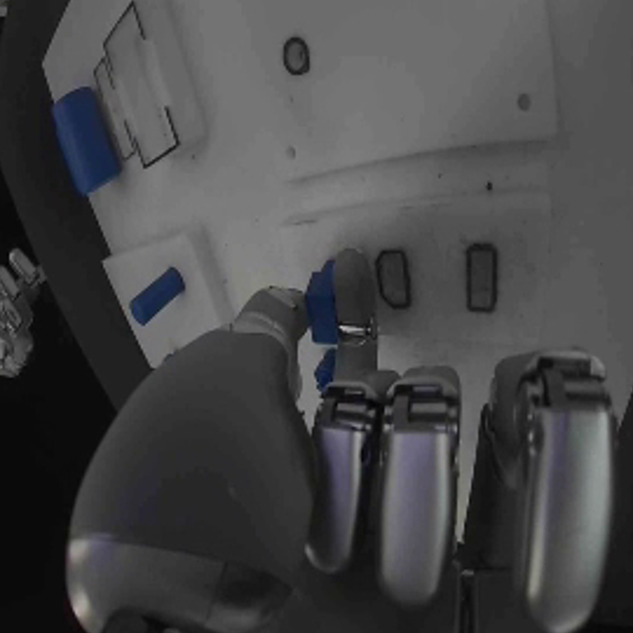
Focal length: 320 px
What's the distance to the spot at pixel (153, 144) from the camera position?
~15.3 cm
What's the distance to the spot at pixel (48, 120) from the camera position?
~23.9 cm
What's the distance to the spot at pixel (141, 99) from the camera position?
~14.6 cm
